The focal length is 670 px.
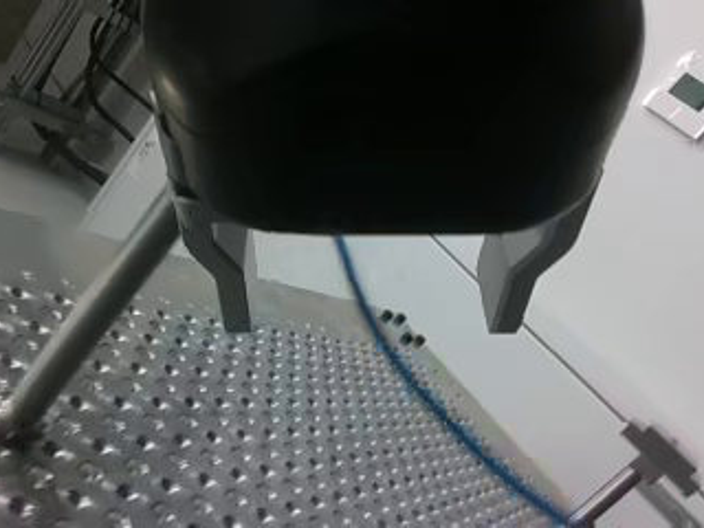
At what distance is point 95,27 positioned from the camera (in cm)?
184.5

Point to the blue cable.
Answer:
[403, 364]

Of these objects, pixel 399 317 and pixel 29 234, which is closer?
pixel 29 234

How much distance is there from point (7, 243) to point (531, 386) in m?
0.898

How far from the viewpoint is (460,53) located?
0.074 metres

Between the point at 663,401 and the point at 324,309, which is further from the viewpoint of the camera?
the point at 663,401

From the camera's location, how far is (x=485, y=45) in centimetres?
7.4

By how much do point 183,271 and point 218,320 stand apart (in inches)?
1.61

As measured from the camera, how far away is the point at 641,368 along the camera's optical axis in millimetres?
1203

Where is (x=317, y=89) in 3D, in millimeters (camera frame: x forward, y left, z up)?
(76, 4, 20)

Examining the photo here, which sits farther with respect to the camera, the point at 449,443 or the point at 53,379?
the point at 449,443

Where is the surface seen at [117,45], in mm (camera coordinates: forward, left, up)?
(1887, 662, 618)

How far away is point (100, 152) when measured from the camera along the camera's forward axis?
1.975 m

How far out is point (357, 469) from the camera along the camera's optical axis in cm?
35.2

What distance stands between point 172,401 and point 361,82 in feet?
0.775

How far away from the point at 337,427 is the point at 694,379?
0.992 m

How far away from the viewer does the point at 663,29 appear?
130.9cm

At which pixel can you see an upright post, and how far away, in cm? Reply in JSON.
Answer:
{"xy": [78, 335], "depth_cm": 19.8}

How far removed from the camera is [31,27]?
2.388 m
